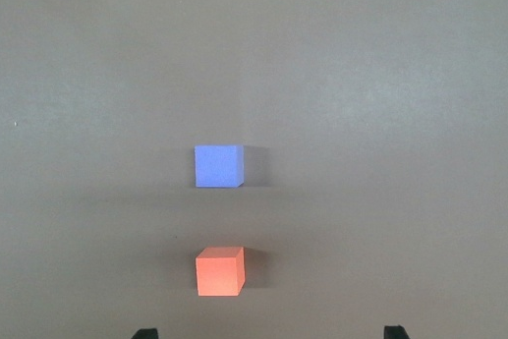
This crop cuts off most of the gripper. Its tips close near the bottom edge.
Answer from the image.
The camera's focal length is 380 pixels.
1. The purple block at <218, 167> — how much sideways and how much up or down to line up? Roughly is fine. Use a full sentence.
Aiming the tool tip at the purple block at <218, 167> without moving forward requires 0.10 m left and 0.05 m up.
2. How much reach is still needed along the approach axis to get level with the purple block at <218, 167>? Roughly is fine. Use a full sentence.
Looking down the gripper's axis, the fingertips are behind the purple block at <218, 167> by 0.39 m.
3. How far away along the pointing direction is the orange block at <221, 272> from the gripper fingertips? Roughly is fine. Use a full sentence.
The forward distance from the fingertips along the gripper's pointing direction to the orange block at <221, 272> is 0.40 m.
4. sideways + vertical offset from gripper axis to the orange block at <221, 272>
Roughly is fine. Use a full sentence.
The alignment correction needed for the orange block at <221, 272> in the tool frame is 0.10 m left and 0.10 m down.
